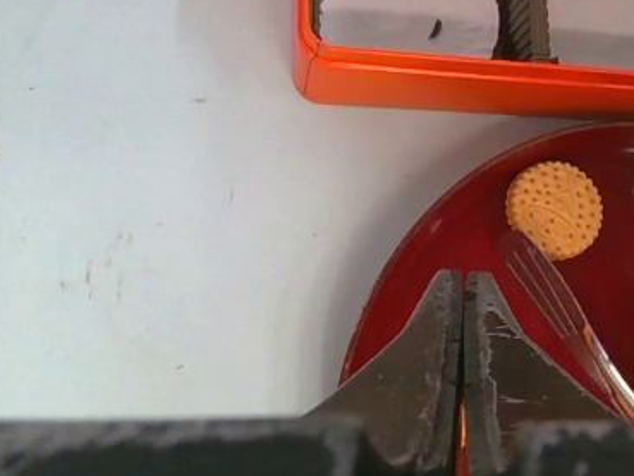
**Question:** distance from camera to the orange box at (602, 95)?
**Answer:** About 322 mm from the camera.

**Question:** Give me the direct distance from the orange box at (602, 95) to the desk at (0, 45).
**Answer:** approx 267 mm

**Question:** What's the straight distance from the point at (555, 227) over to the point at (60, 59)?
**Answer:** That's roughly 235 mm.

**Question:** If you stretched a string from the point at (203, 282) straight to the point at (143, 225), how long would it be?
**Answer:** Roughly 35 mm in a straight line.

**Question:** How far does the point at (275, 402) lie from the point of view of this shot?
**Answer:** It's roughly 332 mm from the lens.

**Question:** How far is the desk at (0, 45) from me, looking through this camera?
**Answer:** About 348 mm.

